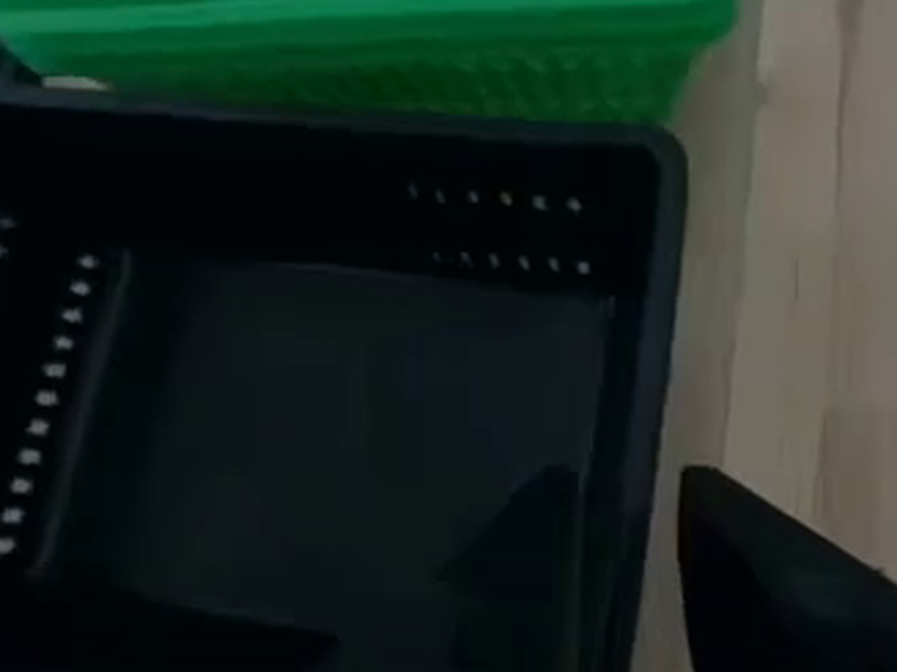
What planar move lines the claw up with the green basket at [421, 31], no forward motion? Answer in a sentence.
You'd go 3.7 centimeters left and 5.6 centimeters up.
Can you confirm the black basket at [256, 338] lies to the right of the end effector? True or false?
False
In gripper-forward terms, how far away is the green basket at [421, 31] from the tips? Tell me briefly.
7.8 centimeters.
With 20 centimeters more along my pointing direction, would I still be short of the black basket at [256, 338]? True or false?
False
